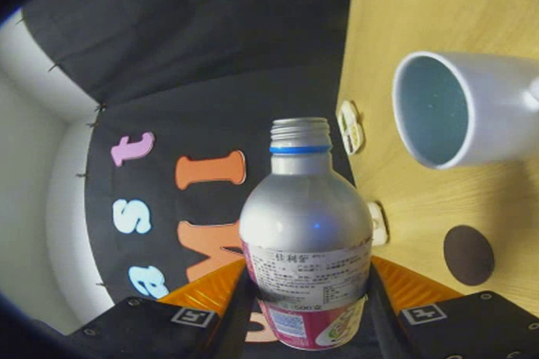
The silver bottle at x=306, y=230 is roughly 2.3 inches across.
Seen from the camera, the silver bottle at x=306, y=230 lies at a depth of 3.8 inches.
